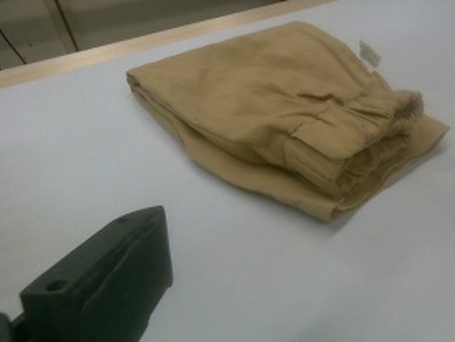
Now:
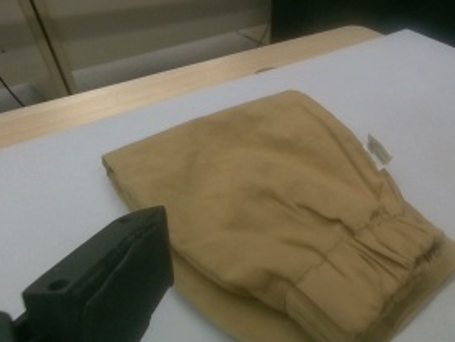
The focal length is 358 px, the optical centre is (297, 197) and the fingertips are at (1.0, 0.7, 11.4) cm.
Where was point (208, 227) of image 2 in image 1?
[218, 115]
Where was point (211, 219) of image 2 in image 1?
[221, 110]
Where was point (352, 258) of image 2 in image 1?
[340, 115]
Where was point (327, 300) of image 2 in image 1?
[318, 140]
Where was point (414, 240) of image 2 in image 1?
[393, 97]
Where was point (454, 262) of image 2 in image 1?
[436, 133]
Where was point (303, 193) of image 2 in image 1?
[301, 85]
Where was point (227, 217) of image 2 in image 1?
[235, 107]
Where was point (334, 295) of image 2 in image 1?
[323, 137]
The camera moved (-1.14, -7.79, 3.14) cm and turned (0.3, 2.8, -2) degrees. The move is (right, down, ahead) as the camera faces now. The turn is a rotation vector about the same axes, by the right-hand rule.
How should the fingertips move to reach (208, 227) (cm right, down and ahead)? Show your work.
Match in image 1: (218, 115)
Lens distortion: small
With the camera's turn undone = (218, 115) rotated by (-0.3, -2.8, 2) degrees = (202, 113)
Shift in y = 113 - 227 = -114 px
Pixels from centre = 113 - 197 = -84 px
Depth = (focal length × move down - pixels from centre × move ahead) / shift = (358 × (-7.79) - (-84) × 3.14) / (-114) = (-2788.82 - (-263.76)) / (-114) = -2525.06 / (-114) = 22.1 cm
Right of the camera = (x - centre x) × depth / focal length = (208 - 297) × 22.1 / 358 = -5.5 cm
Down from the camera = (y - centre y) × depth / focal length = (227 - 197) × 22.1 / 358 = 1.9 cm
From the fingertips = (right, down, depth) - fingertips = (-5.5, 1.9, 22.1) - (1.0, 0.7, 11.4) = (-6.5, 1.2, 10.7) cm
Would the fingertips close on that exact spot? no
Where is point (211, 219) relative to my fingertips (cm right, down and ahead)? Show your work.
Match in image 1: (221, 110)
Lens distortion: small
With the camera's turn undone = (221, 110) rotated by (-0.3, -2.8, 2) degrees = (206, 108)
Shift in y = 108 - 219 = -111 px
Pixels from centre = 108 - 197 = -89 px
Depth = (focal length × move down - pixels from centre × move ahead) / shift = (358 × (-7.79) - (-89) × 3.14) / (-111) = (-2788.82 - (-279.46)) / (-111) = -2509.36 / (-111) = 22.6 cm
Right of the camera = (x - centre x) × depth / focal length = (211 - 297) × 22.6 / 358 = -5.4 cm
Down from the camera = (y - centre y) × depth / focal length = (219 - 197) × 22.6 / 358 = 1.4 cm
From the fingertips = (right, down, depth) - fingertips = (-5.4, 1.4, 22.6) - (1.0, 0.7, 11.4) = (-6.4, 0.7, 11.2) cm
Would the fingertips close on that exact spot? no
